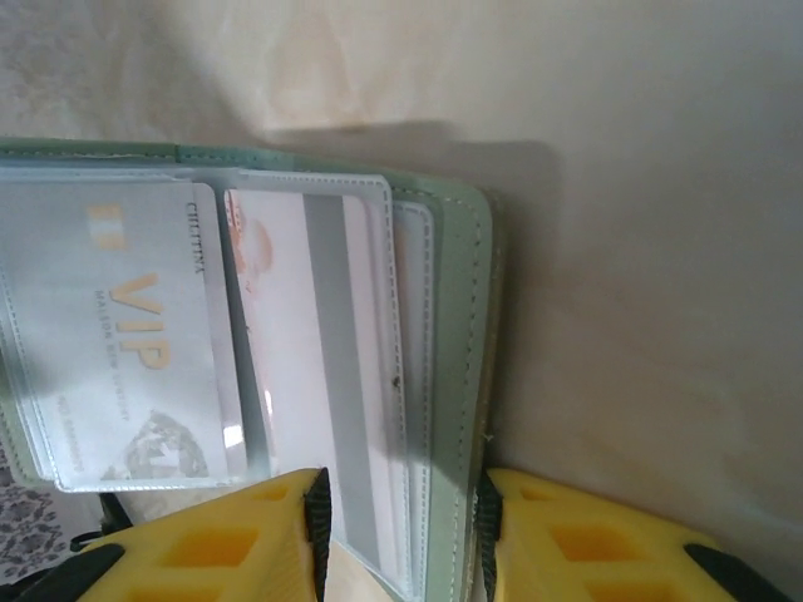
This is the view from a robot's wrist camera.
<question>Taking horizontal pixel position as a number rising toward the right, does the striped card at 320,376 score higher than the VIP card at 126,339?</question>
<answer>yes</answer>
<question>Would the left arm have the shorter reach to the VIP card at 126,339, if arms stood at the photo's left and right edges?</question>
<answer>yes</answer>
